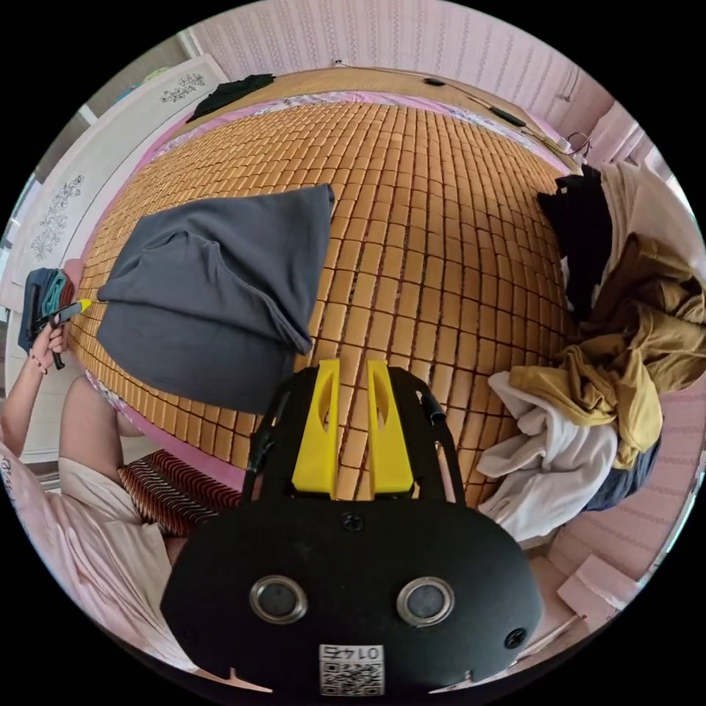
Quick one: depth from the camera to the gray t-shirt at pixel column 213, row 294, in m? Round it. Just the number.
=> 0.23
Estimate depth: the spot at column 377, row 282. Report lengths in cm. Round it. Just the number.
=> 22
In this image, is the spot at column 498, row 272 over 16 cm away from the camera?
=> Yes
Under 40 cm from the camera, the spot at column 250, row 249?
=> Yes
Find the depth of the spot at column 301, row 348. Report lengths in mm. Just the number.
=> 208
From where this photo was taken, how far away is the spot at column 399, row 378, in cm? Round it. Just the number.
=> 10
